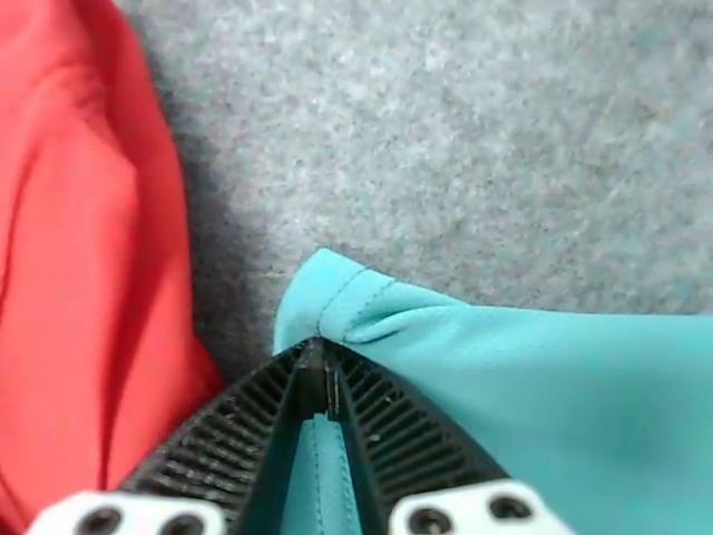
Q: How far does the red cloth at (78, 279) lie from the point of view of this shot (cm)? A rough figure will do. Don't use digits.
A: ten centimetres
Q: How far does the surface at (245, 396) lie from the point of view of this shot (cm)? A rough figure will do. Don't use digits.
A: ten centimetres
Q: How far does the surface at (71, 275) lie from the point of view of this shot (cm)? A rough figure will do. Don't use digits.
A: ten centimetres
Q: How far does the surface at (126, 342) lie from the point of view of this shot (cm)? A rough figure will do. Don't use digits.
A: ten centimetres
Q: How far does the surface at (489, 147) lie from the point of view of this shot (cm)? A rough figure will do. Don't use digits.
A: twelve centimetres
Q: How far does the surface at (245, 237) lie from the point of view of this shot (cm)? A rough figure will do. Don't use digits.
A: thirteen centimetres
